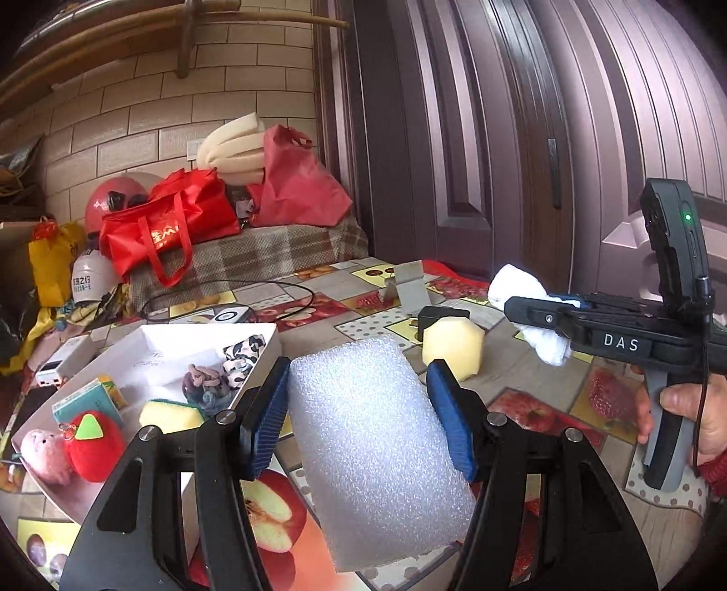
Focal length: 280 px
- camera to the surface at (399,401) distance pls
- Its depth is about 9.8 centimetres.
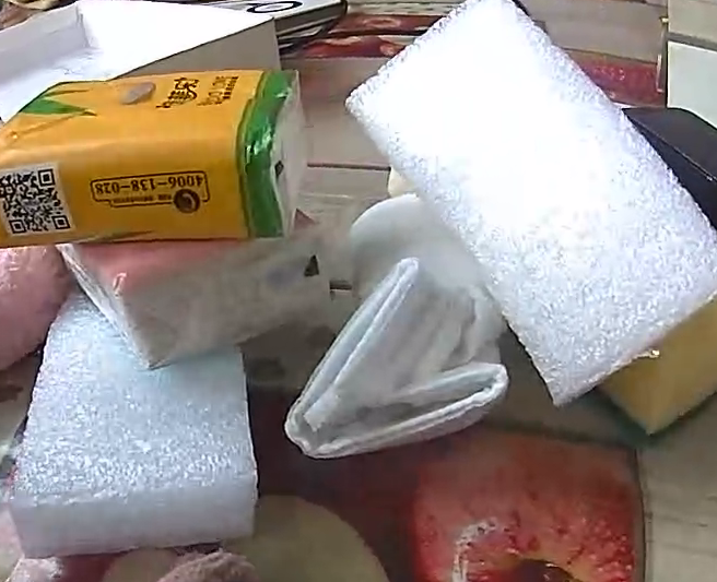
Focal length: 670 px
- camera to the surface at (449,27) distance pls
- Its depth is about 15.5 centimetres.
